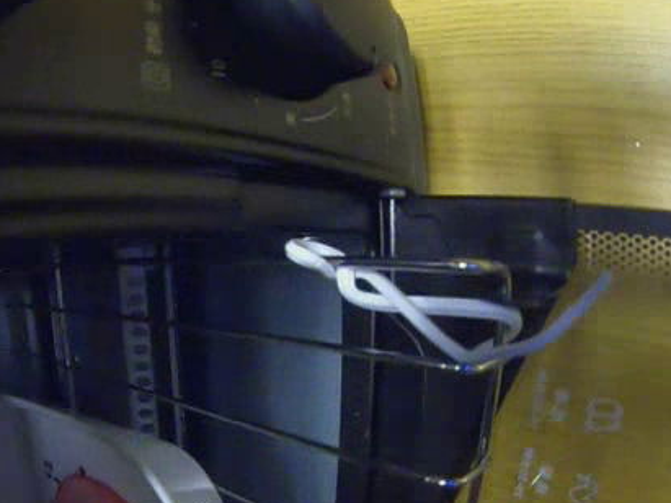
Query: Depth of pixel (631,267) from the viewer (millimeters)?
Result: roughly 125 millimeters
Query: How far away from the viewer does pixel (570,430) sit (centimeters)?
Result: roughly 12.5 centimeters
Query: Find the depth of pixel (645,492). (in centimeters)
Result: roughly 11.3 centimeters
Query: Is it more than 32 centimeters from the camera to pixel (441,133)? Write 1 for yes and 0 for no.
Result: 0
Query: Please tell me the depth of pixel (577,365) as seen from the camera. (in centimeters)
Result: roughly 12.7 centimeters
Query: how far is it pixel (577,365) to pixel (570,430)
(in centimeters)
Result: roughly 2.0 centimeters
